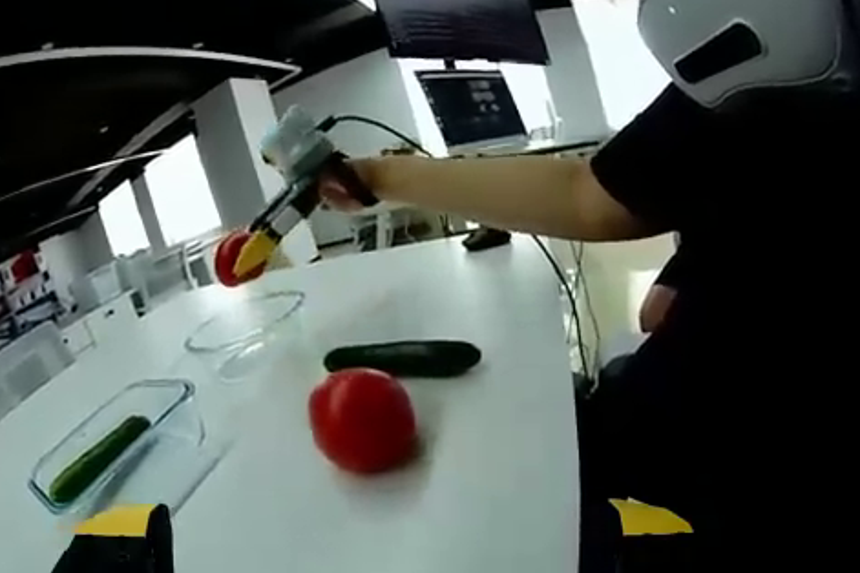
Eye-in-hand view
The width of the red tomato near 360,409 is 68 mm.
